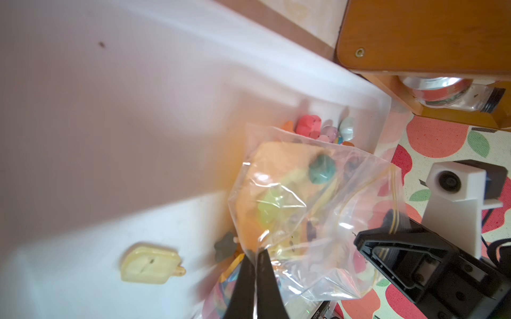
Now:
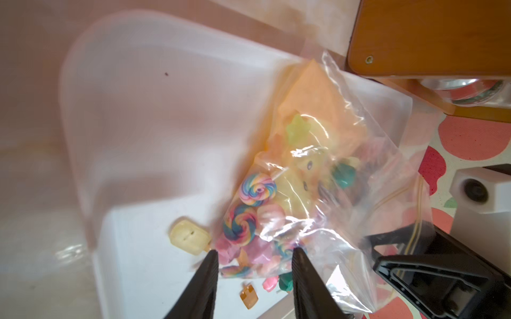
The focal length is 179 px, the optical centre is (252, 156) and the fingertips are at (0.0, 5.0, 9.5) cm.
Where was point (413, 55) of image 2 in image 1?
[407, 50]
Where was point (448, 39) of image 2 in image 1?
[445, 33]
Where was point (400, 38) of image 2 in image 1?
[394, 30]
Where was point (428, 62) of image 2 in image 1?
[423, 58]
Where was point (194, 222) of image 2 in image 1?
[154, 246]
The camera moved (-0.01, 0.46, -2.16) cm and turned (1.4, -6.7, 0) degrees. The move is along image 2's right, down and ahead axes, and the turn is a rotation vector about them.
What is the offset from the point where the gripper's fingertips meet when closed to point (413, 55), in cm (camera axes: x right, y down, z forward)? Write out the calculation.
In image 1: (407, 50)
Lens distortion: small
With the camera's turn undone = (407, 50) rotated by (-1.4, 6.7, 0) degrees = (445, 44)
Shift in x = 445 - 413 = 32 px
Pixels from centre = 445 - 252 = 193 px
Depth = (focal length · move right - pixels from centre · move ahead) / shift = (179 · (-0.01) - 193 · (-2.16)) / 32 = (-1.79 - (-416.88)) / 32 = 415.09 / 32 = 13.0 cm
Right of the camera ≈ 11.8 cm
Down from the camera ≈ -6.9 cm
From the fingertips = (right, down, depth) - fingertips = (11.8, -6.9, 13.0) - (0.0, 5.0, 9.5) = (11.8, -11.9, 3.5) cm
Would closing now pinch that exact spot? no
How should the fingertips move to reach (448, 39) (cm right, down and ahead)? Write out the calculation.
In image 1: (445, 33)
Lens distortion: small
With the camera's turn undone = (445, 33) rotated by (-1.4, 6.7, 0) degrees = (493, 22)
Shift in x = 493 - 448 = 45 px
Pixels from centre = 493 - 252 = 241 px
Depth = (focal length · move right - pixels from centre · move ahead) / shift = (179 · (-0.01) - 241 · (-2.16)) / 45 = (-1.79 - (-520.56)) / 45 = 518.77 / 45 = 11.5 cm
Right of the camera ≈ 12.7 cm
Down from the camera ≈ -7.1 cm
From the fingertips = (right, down, depth) - fingertips = (12.7, -7.1, 11.5) - (0.0, 5.0, 9.5) = (12.7, -12.1, 2.0) cm
Would closing now pinch that exact spot? no
